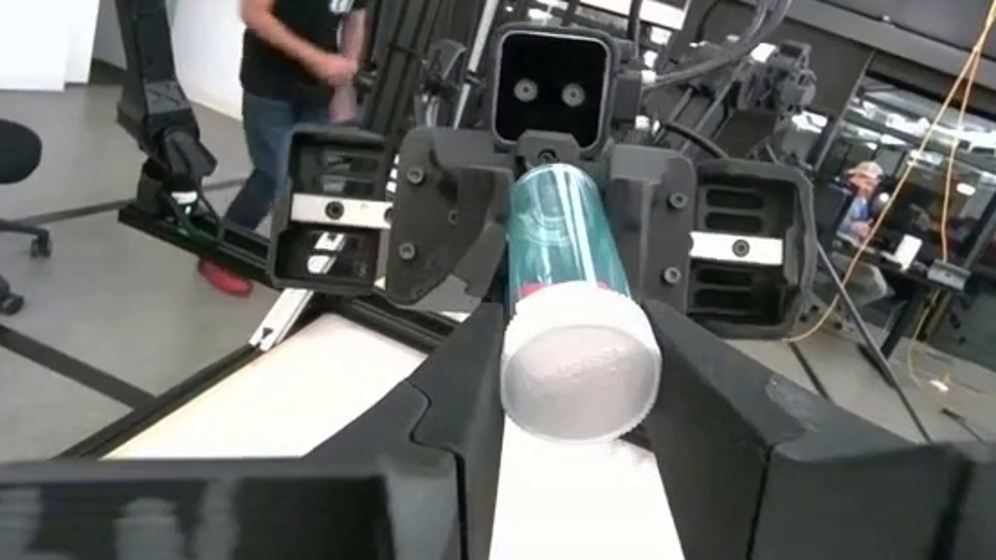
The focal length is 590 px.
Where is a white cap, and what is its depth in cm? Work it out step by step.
Location: (579, 353)
Edge pixels: (580, 281), (580, 442)
Apparent span = 442 - 281 = 161 px
Real span ≈ 2.3 cm
Depth = focal length × real span / apparent span = 590 × 2.3 / 161 = 8.4 cm
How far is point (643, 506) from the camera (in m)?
0.52
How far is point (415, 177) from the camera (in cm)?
18.3
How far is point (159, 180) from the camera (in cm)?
68.7
